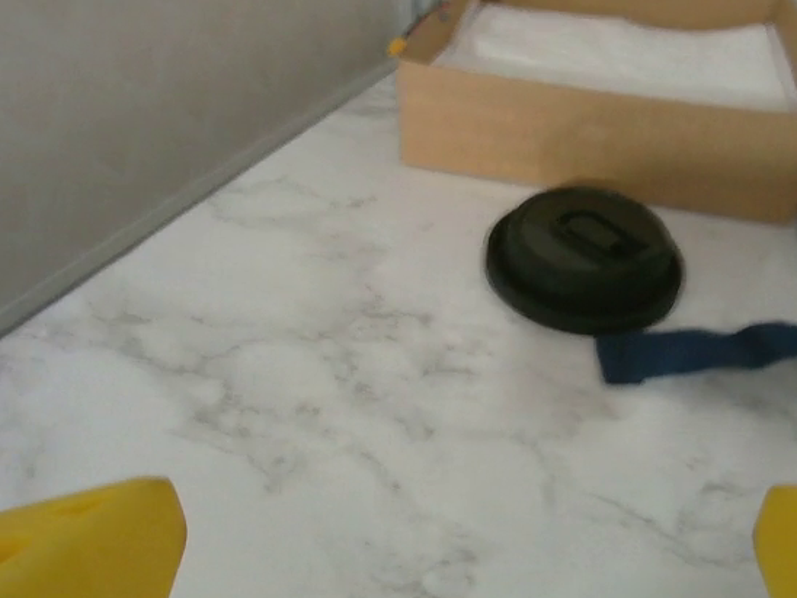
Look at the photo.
The gripper's remaining advance to be level with the blue strap seen at (757,354) is 0.113 m.
The lateral correction needed for the blue strap seen at (757,354) is to the right.
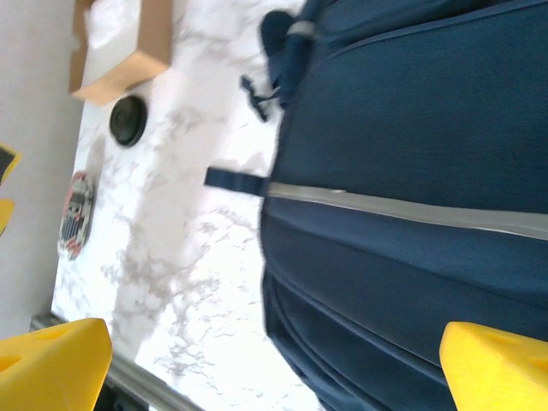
The gripper's remaining advance to be level with the bag seen at (411,128) is 0.110 m.
The lateral correction needed for the bag seen at (411,128) is to the right.
